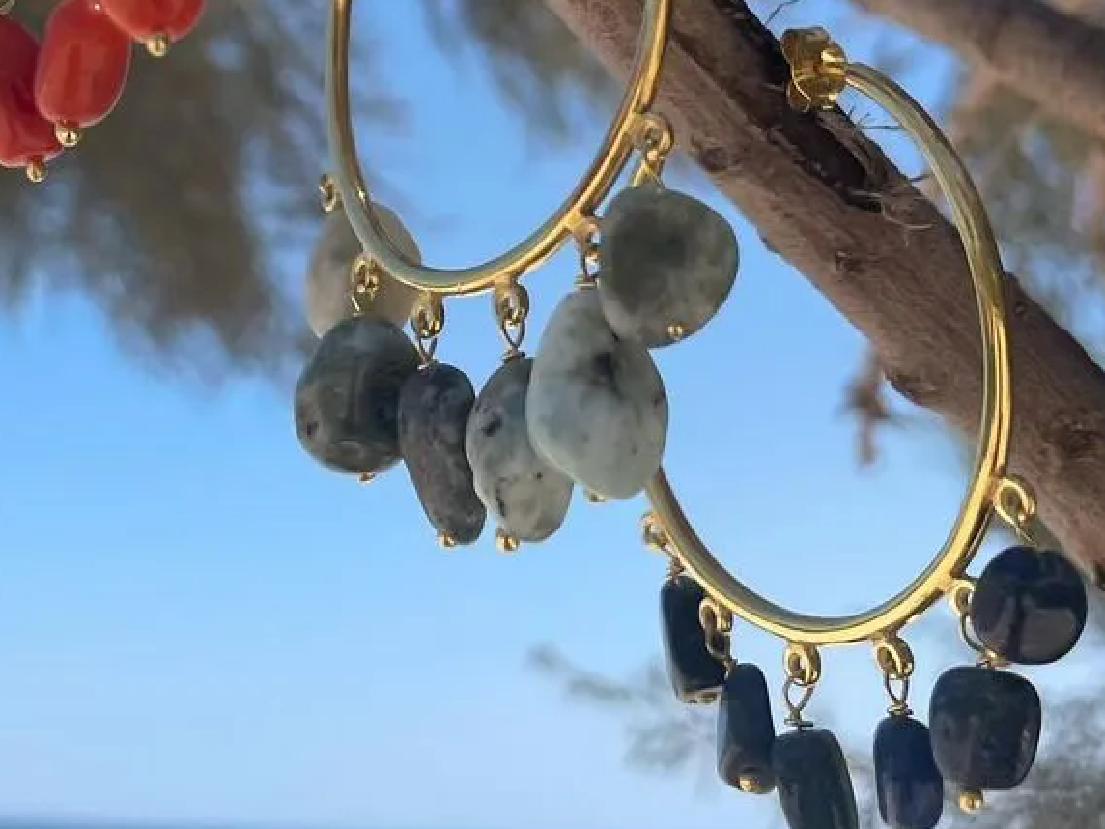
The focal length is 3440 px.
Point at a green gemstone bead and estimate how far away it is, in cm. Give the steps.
Location: (595, 400)
Opposite edges: (563, 296), (624, 495)
Apparent size = √((624 − 563)² + (495 − 296)²) = 208 px
Real size ≈ 1.2 cm
Depth = focal length × real size ÷ apparent size = 3440 × 1.2 ÷ 208 = 19.8 cm
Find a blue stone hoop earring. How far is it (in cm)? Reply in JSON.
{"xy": [984, 601], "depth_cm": 21.2}
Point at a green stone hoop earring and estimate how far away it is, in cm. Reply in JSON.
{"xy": [586, 337], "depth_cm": 20.8}
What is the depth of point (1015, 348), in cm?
21.3
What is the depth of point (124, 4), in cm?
22.4
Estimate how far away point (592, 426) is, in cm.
20.5
